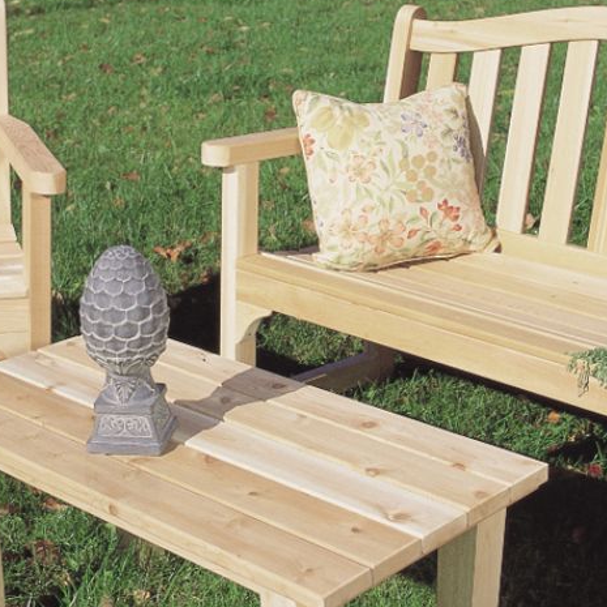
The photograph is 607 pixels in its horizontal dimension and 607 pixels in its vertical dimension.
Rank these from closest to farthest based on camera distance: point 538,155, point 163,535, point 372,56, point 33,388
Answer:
point 163,535, point 33,388, point 538,155, point 372,56

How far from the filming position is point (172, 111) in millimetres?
7163

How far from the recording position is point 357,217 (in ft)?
12.4

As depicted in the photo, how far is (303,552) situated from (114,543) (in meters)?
1.13

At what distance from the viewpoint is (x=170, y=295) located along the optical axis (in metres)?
4.90

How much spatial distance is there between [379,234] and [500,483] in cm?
139

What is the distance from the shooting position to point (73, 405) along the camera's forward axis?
2824 millimetres

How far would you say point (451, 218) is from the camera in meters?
3.84

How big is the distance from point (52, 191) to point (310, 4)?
7009 millimetres

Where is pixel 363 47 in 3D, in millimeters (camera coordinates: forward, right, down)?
(8660, 351, -1496)

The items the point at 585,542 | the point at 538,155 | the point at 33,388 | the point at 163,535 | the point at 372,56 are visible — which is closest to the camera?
the point at 163,535

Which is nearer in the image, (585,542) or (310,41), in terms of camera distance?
(585,542)

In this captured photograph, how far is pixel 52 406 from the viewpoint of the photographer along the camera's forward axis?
2812 millimetres

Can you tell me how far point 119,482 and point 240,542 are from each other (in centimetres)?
31

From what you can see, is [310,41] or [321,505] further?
[310,41]

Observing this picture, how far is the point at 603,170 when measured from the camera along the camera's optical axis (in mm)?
3760

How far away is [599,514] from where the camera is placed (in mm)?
3579

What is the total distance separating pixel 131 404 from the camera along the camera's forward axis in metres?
2.59

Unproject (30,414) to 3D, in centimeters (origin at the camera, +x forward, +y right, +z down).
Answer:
(277, -52, 21)

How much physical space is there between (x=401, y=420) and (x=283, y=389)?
287 millimetres

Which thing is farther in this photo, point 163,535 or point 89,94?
point 89,94

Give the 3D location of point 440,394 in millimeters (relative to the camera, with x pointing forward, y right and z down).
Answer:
(4212, 394, 263)

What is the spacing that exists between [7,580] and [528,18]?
1993 millimetres
